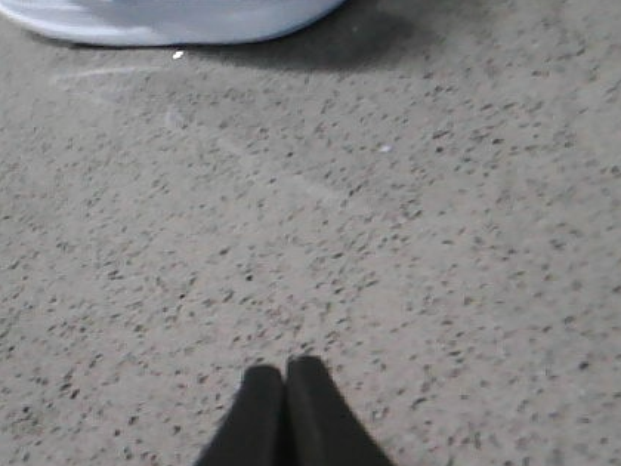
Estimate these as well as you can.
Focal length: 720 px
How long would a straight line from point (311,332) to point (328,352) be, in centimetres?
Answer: around 0.9 centimeters
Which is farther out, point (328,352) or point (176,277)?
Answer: point (176,277)
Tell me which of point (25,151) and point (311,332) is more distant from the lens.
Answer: point (25,151)
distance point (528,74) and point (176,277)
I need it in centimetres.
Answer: around 13.2 centimeters
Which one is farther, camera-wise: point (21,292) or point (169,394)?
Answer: point (21,292)
